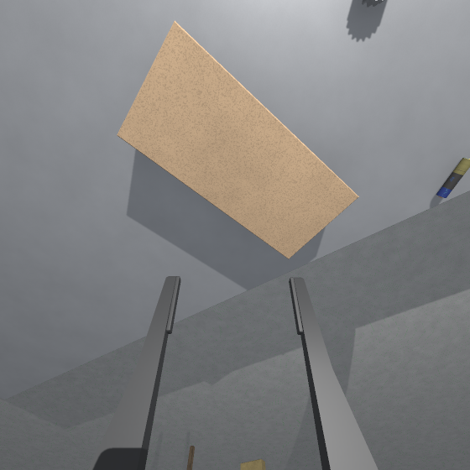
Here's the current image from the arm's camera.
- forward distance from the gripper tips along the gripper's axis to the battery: 6.1 inches
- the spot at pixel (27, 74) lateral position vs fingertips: Left 7.8 inches
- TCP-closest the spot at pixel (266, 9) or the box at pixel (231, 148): The box
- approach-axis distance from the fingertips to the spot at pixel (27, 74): 7.8 inches
